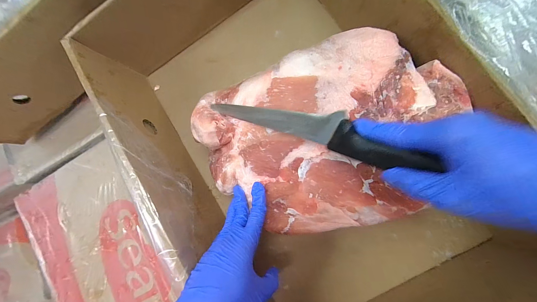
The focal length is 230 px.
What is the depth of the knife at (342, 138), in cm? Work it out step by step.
Opposite edges: (211, 106), (445, 170)
Physical size parallel to the image plane ≈ 28.2 cm
Size in pixels = sqrt((445 - 211)^2 + (170 - 106)^2) = 243 px
Distance = focal length * physical size / size in pixels = 230 * 28.2 / 243 = 26.7 cm
